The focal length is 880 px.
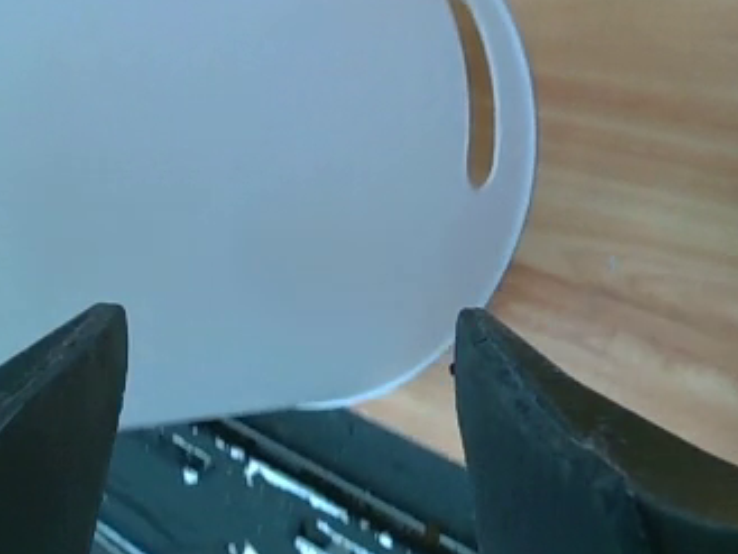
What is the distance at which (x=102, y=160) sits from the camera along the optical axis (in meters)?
0.164

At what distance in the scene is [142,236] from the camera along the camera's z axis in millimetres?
176

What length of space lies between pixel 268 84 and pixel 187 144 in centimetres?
2.6

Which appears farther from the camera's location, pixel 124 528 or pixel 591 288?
pixel 124 528

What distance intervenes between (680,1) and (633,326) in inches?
3.76

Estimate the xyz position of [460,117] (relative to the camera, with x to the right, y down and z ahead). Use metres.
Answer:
(0.026, -0.045, 0.245)

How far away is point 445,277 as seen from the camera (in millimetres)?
262

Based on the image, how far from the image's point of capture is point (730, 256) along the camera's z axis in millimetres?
247

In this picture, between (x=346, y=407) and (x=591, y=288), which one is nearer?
(x=591, y=288)

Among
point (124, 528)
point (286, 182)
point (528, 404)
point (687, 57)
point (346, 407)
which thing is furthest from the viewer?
point (124, 528)

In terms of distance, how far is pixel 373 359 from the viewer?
0.272 metres

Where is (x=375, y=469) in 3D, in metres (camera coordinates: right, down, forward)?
(0.002, 0.068, 0.317)

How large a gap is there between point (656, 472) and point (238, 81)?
13.1 cm

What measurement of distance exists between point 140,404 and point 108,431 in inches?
2.83

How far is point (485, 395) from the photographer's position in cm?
12.5

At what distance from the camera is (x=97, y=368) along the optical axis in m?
0.129

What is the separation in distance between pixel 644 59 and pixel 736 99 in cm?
2.9

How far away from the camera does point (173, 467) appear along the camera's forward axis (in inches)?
14.34

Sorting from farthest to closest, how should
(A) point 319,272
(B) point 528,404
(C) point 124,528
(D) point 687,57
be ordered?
1. (C) point 124,528
2. (D) point 687,57
3. (A) point 319,272
4. (B) point 528,404

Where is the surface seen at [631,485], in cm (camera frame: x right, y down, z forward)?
(2.2, 1.8, 7.6)

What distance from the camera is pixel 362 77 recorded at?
215mm

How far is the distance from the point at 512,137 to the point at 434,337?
68mm

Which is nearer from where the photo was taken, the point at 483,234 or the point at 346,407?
the point at 483,234
